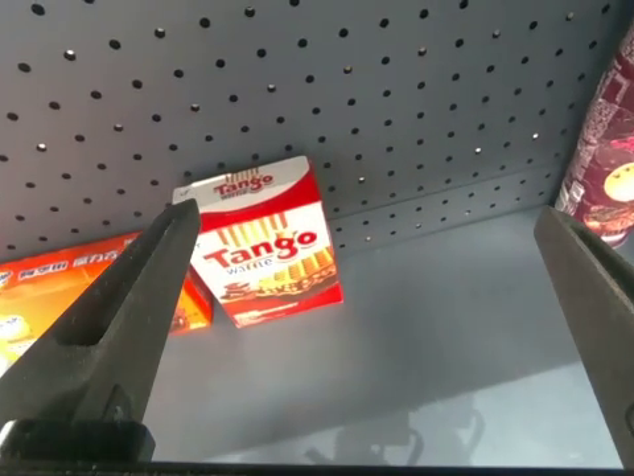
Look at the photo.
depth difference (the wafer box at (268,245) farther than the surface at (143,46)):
70 mm
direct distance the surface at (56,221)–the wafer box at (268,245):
167 mm
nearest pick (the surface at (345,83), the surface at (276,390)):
the surface at (345,83)
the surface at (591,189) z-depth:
345 mm
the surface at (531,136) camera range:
355 mm
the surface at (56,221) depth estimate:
335 mm
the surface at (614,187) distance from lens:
332 mm
